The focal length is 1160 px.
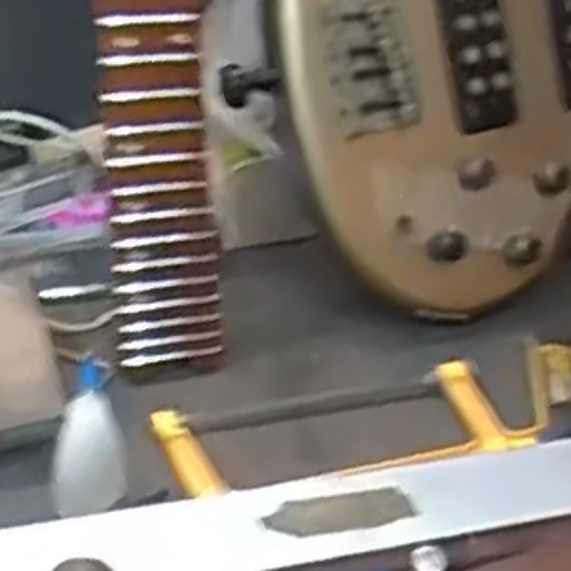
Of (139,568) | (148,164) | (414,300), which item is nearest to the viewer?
(139,568)

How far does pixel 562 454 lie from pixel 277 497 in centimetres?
13.9

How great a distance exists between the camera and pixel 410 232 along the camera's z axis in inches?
26.45

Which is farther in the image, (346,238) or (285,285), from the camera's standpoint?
(285,285)

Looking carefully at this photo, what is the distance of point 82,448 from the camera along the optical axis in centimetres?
54.0

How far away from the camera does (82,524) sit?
51.8 centimetres

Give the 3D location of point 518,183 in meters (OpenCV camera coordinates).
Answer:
(0.141, -0.062, 0.700)

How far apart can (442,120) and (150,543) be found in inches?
11.96

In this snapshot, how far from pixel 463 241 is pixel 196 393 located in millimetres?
178

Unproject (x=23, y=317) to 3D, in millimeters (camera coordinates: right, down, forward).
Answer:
(-136, 17, 616)

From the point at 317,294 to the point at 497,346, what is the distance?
0.385 feet

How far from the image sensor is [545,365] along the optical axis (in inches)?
25.93

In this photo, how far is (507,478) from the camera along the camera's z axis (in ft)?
1.795

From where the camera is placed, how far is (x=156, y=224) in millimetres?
624

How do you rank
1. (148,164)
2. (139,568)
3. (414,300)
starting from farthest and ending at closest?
(414,300) > (148,164) > (139,568)

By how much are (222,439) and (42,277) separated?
171 mm

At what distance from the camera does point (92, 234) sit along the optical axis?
689mm

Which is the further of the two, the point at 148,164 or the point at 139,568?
the point at 148,164

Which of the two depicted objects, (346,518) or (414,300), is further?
(414,300)

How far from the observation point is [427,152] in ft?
2.210

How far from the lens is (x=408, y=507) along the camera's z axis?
543mm

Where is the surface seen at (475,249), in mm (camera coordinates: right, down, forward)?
(113, -22, 690)

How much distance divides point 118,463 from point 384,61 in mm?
267
